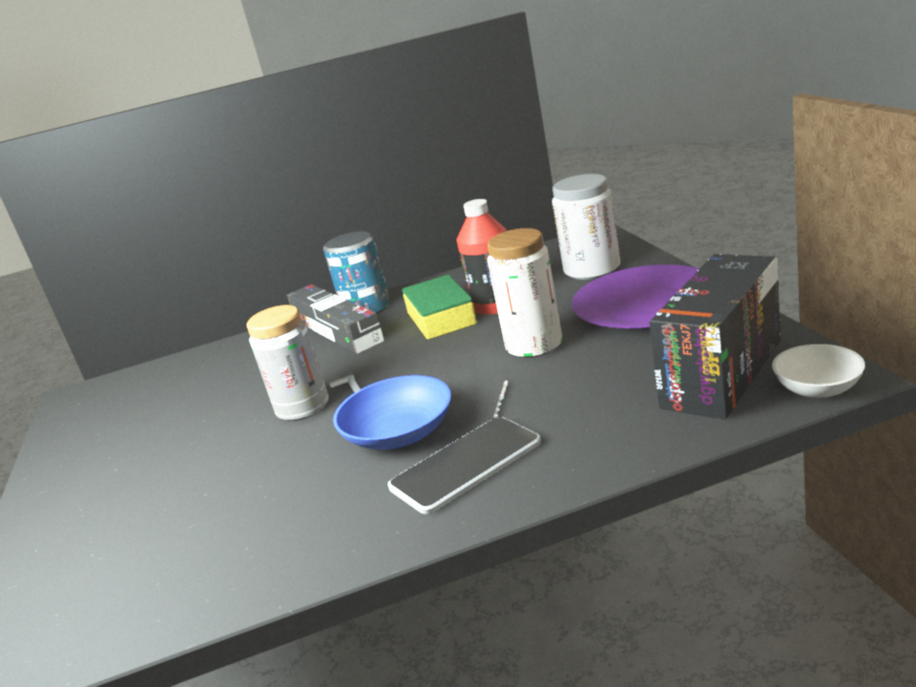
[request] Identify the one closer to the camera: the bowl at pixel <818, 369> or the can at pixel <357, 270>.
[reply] The bowl.
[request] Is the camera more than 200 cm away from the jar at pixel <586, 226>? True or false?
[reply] False.
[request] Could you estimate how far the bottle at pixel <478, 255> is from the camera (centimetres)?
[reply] Roughly 109.1 cm.
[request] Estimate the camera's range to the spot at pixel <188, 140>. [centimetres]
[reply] Roughly 139.0 cm.
